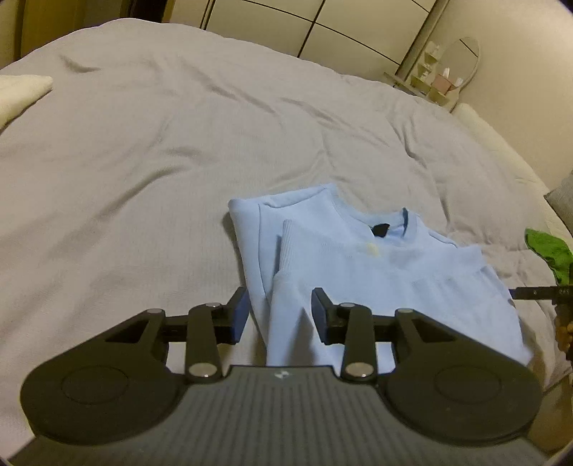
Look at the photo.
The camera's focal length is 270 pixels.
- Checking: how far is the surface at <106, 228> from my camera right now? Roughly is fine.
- Approximately 21 cm
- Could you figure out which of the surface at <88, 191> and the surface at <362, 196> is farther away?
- The surface at <362, 196>
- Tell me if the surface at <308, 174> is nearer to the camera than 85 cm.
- Yes
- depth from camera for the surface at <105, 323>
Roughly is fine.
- Approximately 16 cm
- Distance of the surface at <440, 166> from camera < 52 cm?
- No
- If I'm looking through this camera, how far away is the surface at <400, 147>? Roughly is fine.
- Approximately 68 cm
